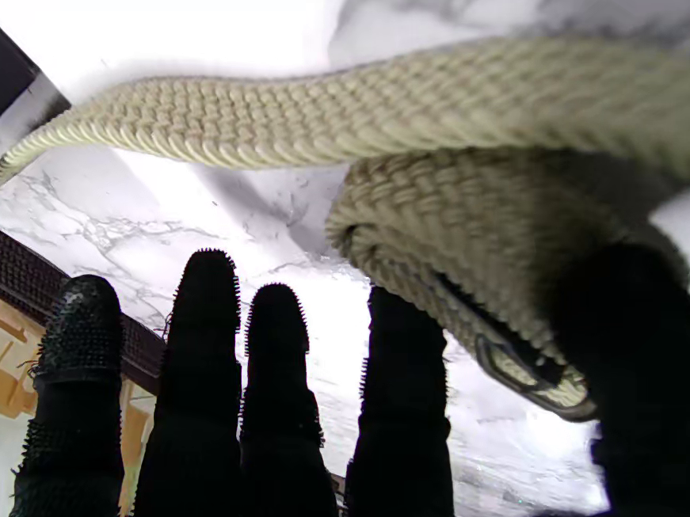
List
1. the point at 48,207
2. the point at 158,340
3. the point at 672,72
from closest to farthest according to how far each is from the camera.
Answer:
the point at 672,72 → the point at 48,207 → the point at 158,340

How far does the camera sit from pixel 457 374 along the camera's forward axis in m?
0.245

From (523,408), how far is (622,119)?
8.64 inches

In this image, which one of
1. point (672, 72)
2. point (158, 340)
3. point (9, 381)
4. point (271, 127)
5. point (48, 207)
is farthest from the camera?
point (9, 381)

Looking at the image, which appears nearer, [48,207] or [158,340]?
[48,207]

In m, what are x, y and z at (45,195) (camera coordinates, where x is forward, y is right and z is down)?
(0.202, -0.155, -0.033)

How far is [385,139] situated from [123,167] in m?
0.121

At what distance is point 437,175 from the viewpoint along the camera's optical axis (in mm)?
87

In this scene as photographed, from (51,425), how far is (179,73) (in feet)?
0.300

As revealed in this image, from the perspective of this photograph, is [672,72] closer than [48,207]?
Yes

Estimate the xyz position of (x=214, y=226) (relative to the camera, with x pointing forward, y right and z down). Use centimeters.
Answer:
(18.3, -5.7, -1.4)

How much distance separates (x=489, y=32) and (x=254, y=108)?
0.166 ft

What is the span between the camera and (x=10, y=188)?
207 millimetres

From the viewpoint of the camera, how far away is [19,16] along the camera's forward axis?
0.360ft

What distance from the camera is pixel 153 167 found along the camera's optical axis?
0.515ft

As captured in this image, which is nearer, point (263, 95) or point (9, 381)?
point (263, 95)

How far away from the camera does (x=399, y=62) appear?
93 mm

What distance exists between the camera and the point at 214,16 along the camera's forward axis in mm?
98

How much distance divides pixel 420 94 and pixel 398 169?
1.4cm

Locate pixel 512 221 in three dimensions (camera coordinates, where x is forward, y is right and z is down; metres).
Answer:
(0.081, 0.028, -0.006)

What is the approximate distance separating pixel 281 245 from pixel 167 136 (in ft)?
0.276

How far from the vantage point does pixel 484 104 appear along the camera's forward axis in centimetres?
8.1

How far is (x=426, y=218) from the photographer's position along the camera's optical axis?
87mm
